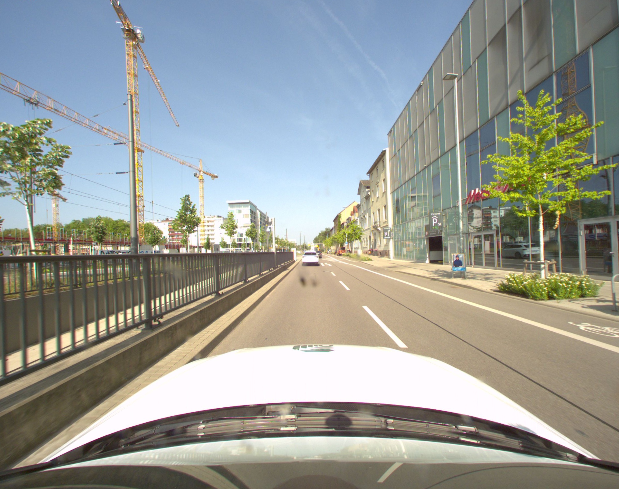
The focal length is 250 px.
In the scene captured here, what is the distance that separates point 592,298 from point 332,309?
7.52m

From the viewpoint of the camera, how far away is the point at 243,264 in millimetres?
8172

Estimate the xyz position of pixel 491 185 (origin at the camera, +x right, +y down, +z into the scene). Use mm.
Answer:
(6450, -2068, 8904)

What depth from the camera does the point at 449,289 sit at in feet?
33.0

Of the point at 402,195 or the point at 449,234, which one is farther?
the point at 402,195

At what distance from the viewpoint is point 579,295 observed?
757 cm

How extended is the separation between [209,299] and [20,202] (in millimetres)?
8072

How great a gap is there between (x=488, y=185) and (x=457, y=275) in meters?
6.22

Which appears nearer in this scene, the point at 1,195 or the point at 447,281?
the point at 1,195

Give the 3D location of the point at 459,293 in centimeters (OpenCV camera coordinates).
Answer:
(542, 175, 898)

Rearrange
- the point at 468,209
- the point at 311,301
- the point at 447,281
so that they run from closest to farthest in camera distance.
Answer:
the point at 311,301 → the point at 447,281 → the point at 468,209

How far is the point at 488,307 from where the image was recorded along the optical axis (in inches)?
263

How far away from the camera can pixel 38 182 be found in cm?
837

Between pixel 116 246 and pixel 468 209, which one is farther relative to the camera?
pixel 116 246

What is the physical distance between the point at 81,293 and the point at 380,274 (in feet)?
51.5

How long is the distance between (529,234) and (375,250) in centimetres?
2853

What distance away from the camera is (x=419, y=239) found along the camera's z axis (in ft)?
85.4

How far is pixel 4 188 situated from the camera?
309 inches

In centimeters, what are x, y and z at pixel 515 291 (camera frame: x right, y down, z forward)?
(690, 154, 830)

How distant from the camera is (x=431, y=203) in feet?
76.1

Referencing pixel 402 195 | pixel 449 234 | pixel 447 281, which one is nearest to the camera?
pixel 447 281

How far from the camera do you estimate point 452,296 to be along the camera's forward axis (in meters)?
8.41

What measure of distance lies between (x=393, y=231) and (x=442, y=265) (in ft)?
47.2
